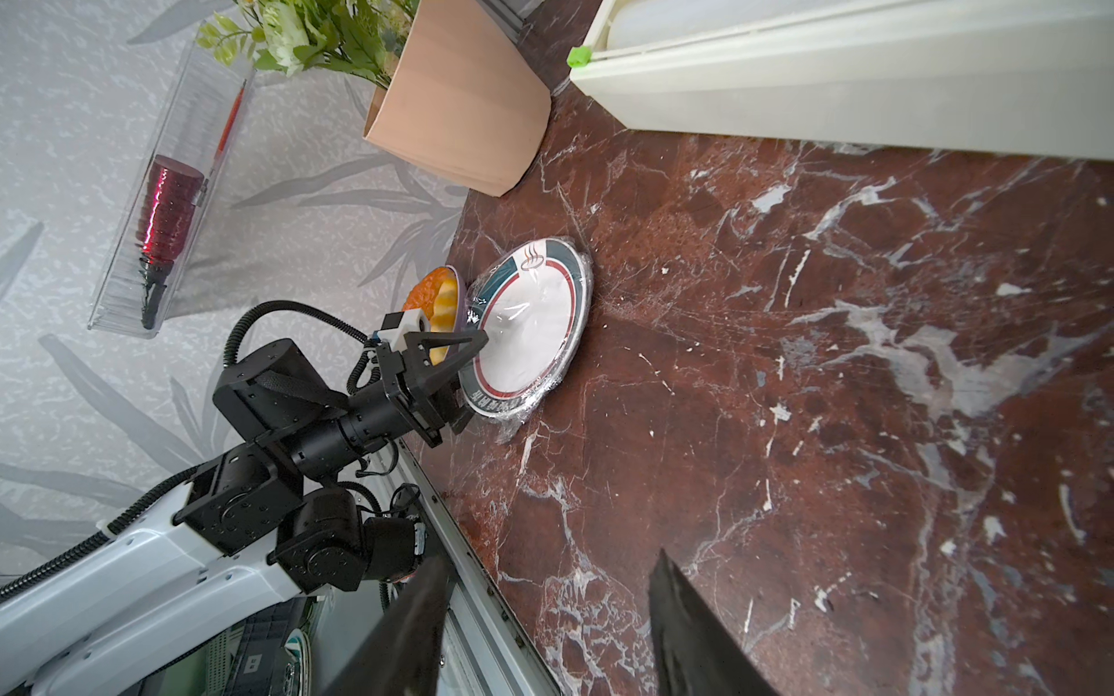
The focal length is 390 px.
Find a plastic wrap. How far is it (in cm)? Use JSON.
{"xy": [531, 296], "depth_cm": 42.7}
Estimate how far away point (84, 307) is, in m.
0.52
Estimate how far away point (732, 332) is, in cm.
24.2
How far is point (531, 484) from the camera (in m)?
0.35
